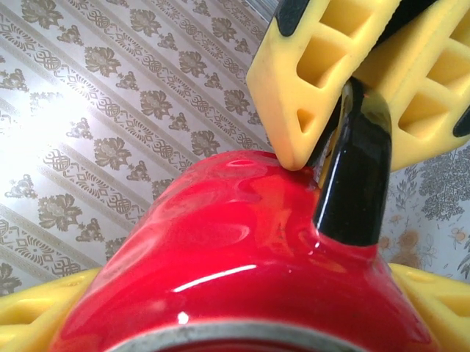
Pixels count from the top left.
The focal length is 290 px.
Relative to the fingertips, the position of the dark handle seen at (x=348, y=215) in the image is higher.
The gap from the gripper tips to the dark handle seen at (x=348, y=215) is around 48 mm.
